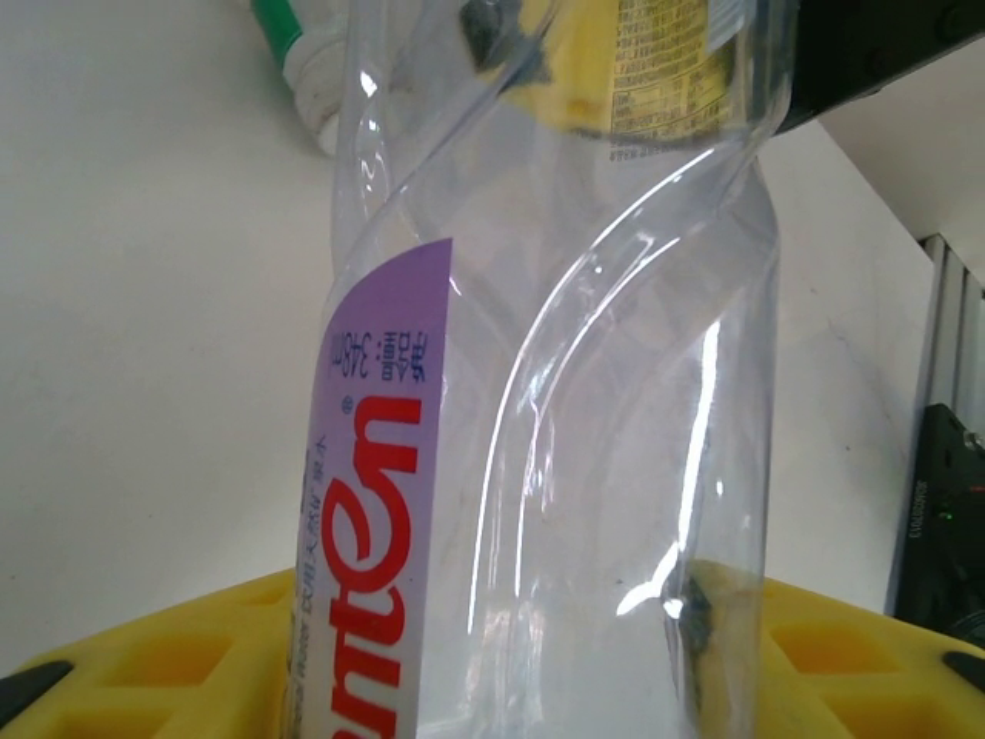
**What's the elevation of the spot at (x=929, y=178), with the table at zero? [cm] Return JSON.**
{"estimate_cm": 1.9}

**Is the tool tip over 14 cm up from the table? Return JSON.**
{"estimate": false}

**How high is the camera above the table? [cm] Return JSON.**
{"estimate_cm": 19.0}

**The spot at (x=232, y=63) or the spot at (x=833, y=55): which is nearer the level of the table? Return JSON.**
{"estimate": "spot at (x=232, y=63)"}

